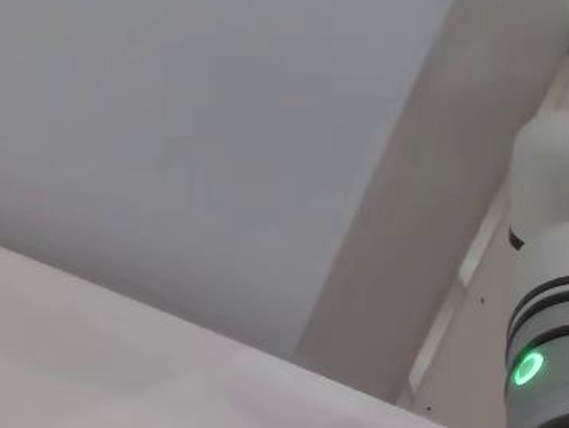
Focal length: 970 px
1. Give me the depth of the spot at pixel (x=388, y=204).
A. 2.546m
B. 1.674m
B. 1.674m
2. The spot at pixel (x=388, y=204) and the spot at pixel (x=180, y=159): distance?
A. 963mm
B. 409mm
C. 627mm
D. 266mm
A. 963mm
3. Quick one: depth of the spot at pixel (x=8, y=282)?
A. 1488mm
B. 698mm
B. 698mm
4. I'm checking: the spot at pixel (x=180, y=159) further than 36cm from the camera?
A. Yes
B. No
A. Yes
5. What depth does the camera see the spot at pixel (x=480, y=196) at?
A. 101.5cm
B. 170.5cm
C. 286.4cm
B. 170.5cm
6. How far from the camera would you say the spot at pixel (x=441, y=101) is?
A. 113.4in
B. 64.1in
B. 64.1in
